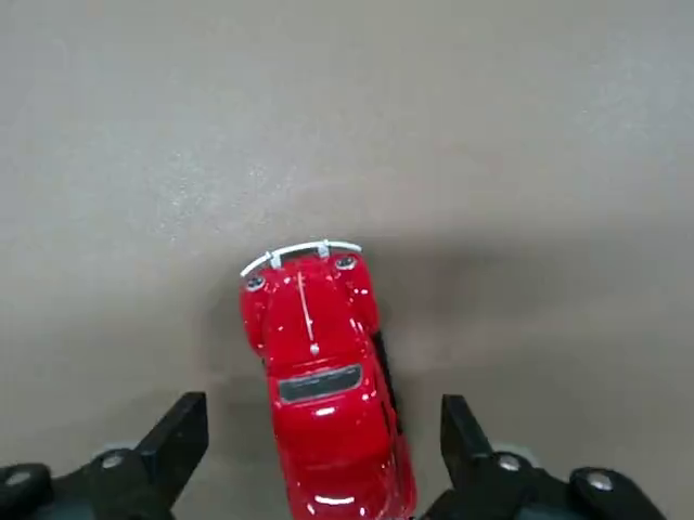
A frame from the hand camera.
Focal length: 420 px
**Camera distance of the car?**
The estimated depth of the car from the camera is 125 millimeters.

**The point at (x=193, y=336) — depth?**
The range from the camera to the point at (x=193, y=336) is 158 millimeters.

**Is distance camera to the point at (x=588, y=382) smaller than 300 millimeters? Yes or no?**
yes

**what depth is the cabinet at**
I can't see the cabinet here.

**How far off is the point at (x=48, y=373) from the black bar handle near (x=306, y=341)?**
I'd need a view that shows the black bar handle, and this one doesn't.

